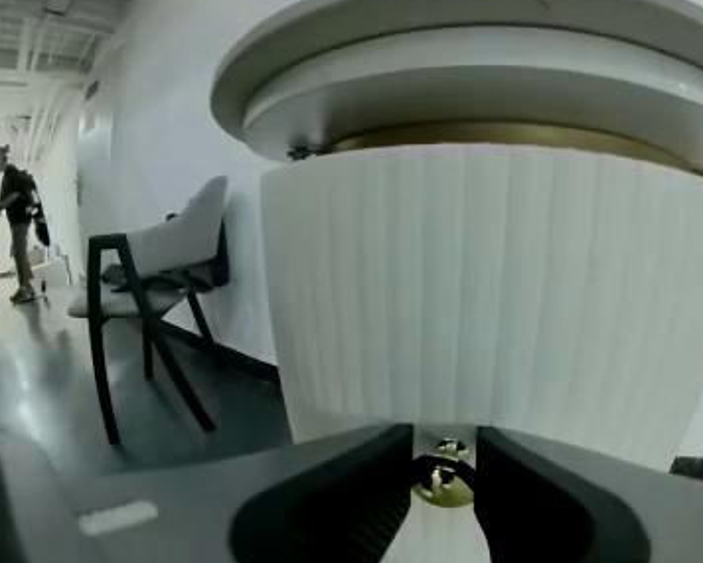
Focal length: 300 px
[request] 30 cm: is the spot at (x=318, y=107) farther than that from the camera?
(A) No
(B) Yes
[reply] (A)
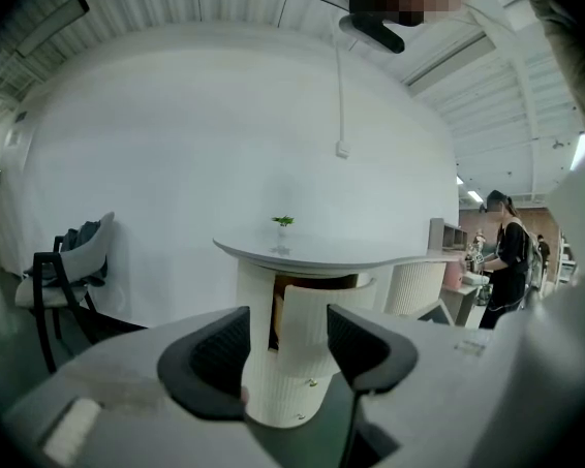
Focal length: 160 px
[request] 200 cm: is the spot at (x=379, y=252) farther than that from the camera?
(A) No
(B) Yes
[reply] (A)
